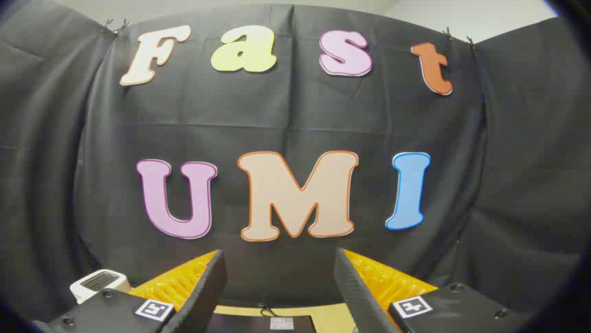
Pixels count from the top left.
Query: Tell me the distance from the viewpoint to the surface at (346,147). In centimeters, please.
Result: ~68.0 centimeters
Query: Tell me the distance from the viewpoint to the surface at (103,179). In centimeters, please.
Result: ~62.6 centimeters
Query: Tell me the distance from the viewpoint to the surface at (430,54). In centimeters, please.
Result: ~71.3 centimeters
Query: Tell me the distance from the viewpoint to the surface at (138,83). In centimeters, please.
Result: ~64.0 centimeters
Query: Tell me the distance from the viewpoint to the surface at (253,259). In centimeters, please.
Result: ~66.5 centimeters
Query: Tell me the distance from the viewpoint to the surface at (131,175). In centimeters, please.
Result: ~63.8 centimeters
